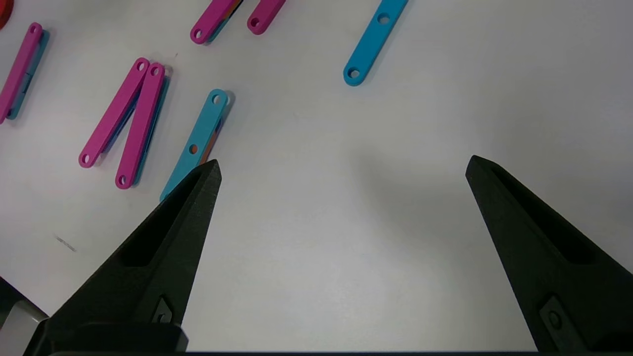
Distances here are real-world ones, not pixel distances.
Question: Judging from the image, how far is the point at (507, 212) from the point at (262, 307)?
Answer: around 221 millimetres

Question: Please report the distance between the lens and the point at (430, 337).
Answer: around 226 millimetres

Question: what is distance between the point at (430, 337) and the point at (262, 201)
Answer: around 166 millimetres

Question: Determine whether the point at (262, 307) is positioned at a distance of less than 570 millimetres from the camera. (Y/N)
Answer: Y

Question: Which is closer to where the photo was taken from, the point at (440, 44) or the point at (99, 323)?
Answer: the point at (99, 323)

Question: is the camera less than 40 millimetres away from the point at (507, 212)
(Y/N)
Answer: N

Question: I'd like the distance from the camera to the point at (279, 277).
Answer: around 265 millimetres

